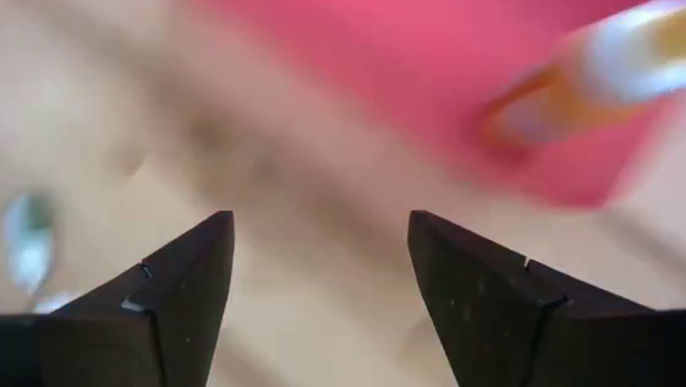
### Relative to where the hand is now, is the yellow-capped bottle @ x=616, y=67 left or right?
right

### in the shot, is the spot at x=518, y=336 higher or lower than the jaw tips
lower

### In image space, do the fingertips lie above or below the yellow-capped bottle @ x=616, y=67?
below

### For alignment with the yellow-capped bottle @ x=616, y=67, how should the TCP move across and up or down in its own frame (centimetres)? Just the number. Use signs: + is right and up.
(8.4, 4.2)

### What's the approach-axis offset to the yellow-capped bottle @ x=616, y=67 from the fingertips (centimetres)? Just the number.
2.2

